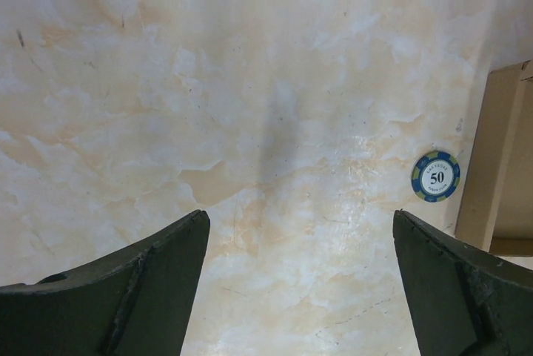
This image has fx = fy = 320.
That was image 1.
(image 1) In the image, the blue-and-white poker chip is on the right.
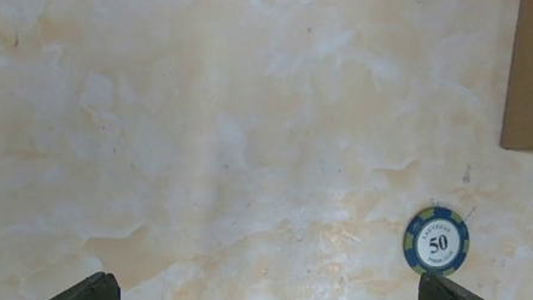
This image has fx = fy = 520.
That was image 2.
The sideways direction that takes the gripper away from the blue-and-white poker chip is left.
